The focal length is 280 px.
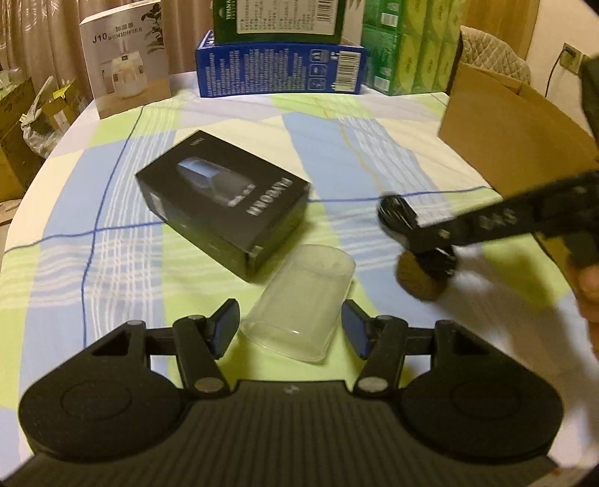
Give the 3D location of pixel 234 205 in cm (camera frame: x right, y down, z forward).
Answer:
(-4.0, -2.2, 19.0)

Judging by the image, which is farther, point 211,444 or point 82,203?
point 82,203

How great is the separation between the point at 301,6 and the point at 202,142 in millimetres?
289

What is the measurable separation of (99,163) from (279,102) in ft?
0.900

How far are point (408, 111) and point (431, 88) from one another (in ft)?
0.603

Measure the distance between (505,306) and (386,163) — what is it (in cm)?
20.5

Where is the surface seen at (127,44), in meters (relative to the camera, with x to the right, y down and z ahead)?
(-0.253, -0.297, 0.297)

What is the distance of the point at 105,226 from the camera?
0.732 feet

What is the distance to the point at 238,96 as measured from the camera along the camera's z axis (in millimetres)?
407

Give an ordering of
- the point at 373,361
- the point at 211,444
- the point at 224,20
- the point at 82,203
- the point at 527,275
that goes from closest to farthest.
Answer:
the point at 211,444 < the point at 373,361 < the point at 527,275 < the point at 82,203 < the point at 224,20

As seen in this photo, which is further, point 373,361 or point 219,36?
point 219,36

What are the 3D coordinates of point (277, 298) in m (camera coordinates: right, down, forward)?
(-0.008, 0.033, 0.150)

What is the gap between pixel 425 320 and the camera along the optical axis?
18.6 centimetres

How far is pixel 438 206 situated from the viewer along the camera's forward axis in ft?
0.877

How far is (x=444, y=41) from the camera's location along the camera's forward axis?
42.4 centimetres

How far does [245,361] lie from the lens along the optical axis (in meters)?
0.161

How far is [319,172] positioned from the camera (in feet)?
0.940

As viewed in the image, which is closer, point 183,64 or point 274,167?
point 274,167

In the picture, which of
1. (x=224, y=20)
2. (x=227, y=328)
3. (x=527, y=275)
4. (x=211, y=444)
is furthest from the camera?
(x=224, y=20)

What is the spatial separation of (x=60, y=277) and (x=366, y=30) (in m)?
0.593

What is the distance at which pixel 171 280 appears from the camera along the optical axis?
196 millimetres

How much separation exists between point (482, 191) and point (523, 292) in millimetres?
146

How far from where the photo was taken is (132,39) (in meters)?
0.294
